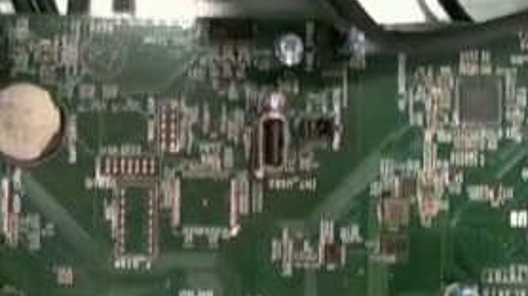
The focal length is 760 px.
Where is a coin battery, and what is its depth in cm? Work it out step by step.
Position in the image: (21, 116)
Endpoints: (0, 90), (47, 157)
Size in pixels = √((47 - 0)² + (157 - 90)²) = 82 px
Actual size ≈ 2.2 cm
Distance from the camera = focal length · actual size / size in pixels = 760 · 2.2 / 82 = 20.4 cm
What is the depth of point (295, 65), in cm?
20.5
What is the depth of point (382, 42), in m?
0.188
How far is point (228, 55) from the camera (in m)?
0.205
